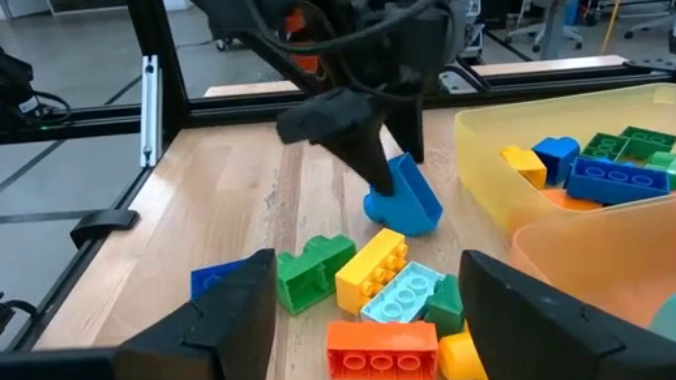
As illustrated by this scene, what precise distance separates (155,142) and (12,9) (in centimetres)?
581.6

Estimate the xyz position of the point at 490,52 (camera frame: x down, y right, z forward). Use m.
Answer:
(-1.130, 1.252, 3.502)

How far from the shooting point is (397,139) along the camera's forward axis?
38.1 cm

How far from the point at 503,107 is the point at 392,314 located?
10.51 inches

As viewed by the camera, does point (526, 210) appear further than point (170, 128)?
No

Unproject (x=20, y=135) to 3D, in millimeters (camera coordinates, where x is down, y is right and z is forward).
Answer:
(-79, -461, 601)

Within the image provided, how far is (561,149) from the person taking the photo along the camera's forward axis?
417mm

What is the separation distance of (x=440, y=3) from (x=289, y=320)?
23.8cm

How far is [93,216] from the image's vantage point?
417 millimetres

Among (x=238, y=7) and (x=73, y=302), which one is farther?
(x=73, y=302)

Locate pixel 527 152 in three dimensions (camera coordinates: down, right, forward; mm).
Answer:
(-37, 184, 412)

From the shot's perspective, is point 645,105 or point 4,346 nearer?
point 4,346

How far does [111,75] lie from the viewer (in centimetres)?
333.7

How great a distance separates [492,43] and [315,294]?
153.58 inches

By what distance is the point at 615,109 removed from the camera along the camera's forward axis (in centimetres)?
46.9

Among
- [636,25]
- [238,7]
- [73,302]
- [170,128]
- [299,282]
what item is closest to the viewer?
[238,7]

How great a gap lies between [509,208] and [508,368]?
271 mm

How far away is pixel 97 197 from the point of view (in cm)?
213.8

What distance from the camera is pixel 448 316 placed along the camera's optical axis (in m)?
0.26

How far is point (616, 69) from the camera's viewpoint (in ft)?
2.12

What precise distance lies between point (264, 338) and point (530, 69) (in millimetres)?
721

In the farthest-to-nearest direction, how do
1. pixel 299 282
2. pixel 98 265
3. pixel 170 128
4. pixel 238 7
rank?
pixel 170 128 → pixel 98 265 → pixel 299 282 → pixel 238 7

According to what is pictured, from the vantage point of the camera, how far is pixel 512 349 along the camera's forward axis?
0.08 meters
